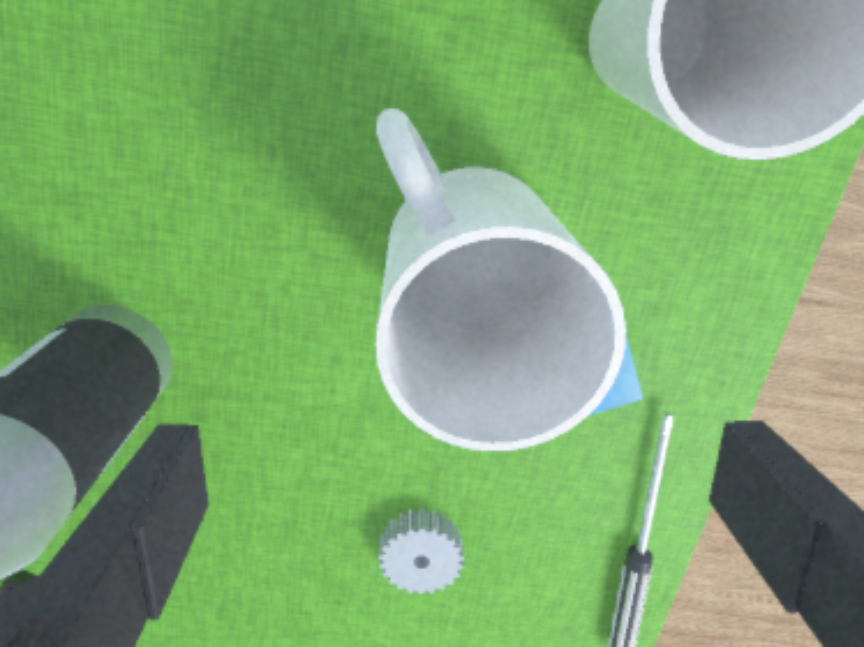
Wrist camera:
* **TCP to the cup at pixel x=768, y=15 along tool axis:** 12.7 centimeters
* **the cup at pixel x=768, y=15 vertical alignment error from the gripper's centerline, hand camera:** up by 7.9 centimeters
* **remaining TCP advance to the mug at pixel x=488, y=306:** 16.5 centimeters
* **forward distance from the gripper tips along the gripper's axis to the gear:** 15.7 centimeters
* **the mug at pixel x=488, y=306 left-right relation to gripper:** right
